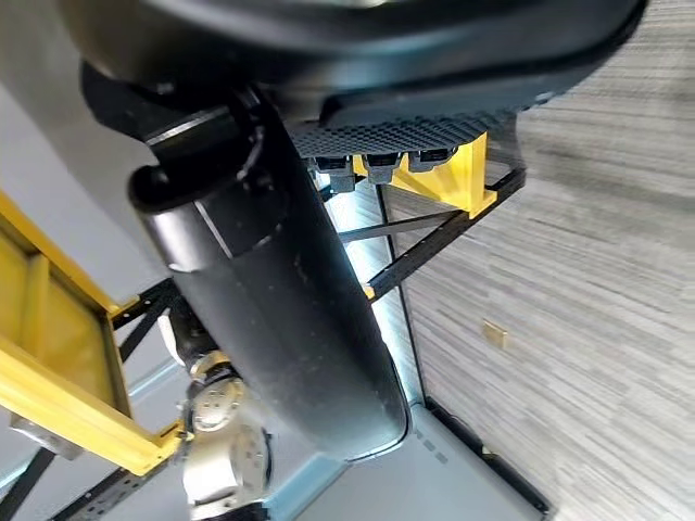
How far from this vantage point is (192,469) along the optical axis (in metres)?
0.284

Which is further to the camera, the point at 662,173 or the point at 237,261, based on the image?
the point at 662,173

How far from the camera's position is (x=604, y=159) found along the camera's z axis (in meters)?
0.676

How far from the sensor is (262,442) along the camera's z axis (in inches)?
12.99

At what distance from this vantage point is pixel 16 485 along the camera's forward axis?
1.697ft

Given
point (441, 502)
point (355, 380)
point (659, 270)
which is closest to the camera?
point (355, 380)

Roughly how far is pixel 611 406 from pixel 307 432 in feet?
4.230

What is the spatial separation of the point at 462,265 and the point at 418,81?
1238mm

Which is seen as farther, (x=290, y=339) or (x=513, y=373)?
(x=513, y=373)

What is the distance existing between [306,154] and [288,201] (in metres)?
0.037

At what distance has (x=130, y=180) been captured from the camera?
0.066 metres

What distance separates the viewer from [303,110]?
0.219 feet

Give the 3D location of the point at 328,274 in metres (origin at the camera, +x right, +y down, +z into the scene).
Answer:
(-0.004, 0.001, 0.072)

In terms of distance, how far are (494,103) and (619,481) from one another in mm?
1643

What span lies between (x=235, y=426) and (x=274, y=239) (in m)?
0.307

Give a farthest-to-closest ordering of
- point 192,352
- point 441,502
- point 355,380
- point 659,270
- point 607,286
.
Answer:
1. point 441,502
2. point 607,286
3. point 659,270
4. point 192,352
5. point 355,380

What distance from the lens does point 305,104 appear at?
0.213 feet

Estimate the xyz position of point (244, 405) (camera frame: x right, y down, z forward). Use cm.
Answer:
(-10.1, 13.6, 33.0)

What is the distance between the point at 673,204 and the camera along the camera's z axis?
0.620m

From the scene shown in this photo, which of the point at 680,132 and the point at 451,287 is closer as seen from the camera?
the point at 680,132

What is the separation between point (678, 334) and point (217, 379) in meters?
0.984

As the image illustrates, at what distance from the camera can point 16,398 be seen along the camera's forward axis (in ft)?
1.216

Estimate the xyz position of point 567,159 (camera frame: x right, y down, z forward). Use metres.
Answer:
(0.500, -0.251, 0.734)
